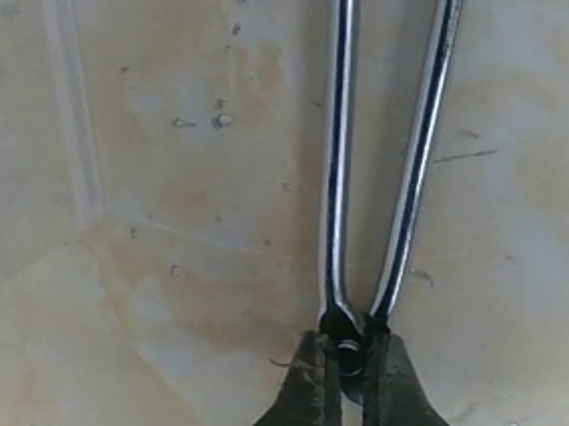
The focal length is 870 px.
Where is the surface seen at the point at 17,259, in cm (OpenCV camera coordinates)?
(-4.9, 0.9, 16.5)

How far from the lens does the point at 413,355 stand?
151mm

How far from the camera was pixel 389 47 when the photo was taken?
0.446 feet

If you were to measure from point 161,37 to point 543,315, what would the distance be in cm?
7.8

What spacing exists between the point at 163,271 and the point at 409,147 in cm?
5.1

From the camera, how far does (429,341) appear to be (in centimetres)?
14.9

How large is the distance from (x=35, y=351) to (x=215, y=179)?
0.053 meters

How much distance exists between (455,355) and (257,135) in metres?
0.051

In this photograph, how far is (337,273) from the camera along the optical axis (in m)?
0.148

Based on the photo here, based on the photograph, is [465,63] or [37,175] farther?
[37,175]

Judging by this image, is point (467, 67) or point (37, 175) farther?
point (37, 175)

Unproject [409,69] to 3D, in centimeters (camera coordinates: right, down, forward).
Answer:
(2.0, -2.3, 13.6)

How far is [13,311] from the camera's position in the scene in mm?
169

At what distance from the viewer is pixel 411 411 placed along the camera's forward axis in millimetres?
109

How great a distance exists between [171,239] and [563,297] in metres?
0.069

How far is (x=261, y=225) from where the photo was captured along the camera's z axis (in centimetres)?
15.1

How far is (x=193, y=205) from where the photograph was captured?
153mm

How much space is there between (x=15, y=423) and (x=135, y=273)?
45 mm

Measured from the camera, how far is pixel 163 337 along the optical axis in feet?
0.532

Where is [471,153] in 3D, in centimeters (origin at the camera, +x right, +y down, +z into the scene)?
(3.0, -1.0, 13.7)
